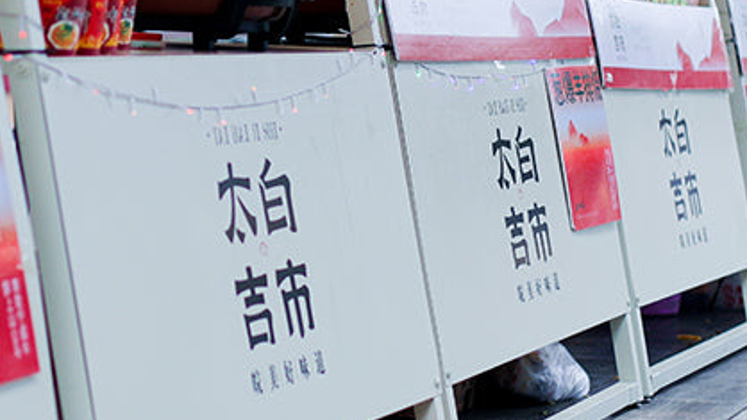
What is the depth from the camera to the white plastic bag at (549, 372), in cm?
525.0
